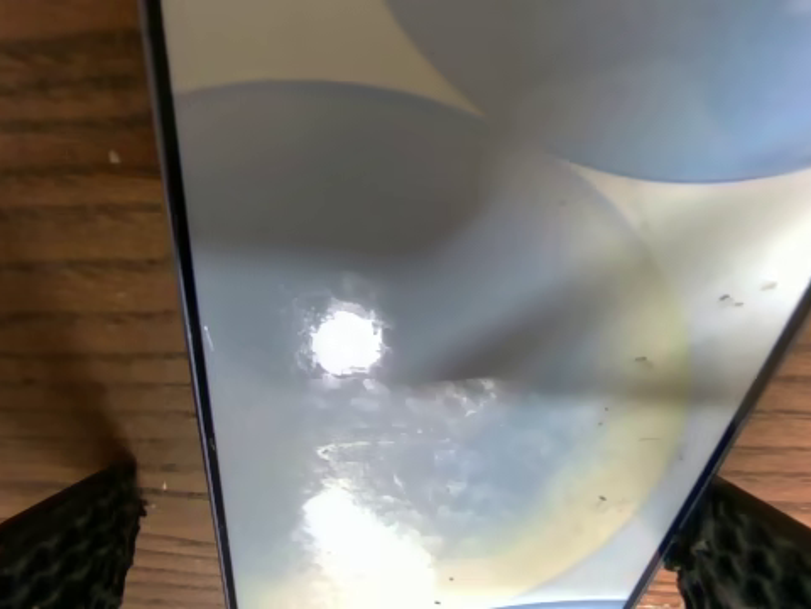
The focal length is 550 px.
For the next grasp on the phone near (482, 305), shift left or shift right?

right

On the wrist camera, does the arm need to shift up or down to be pointed dead at the phone near (482, 305)?

up

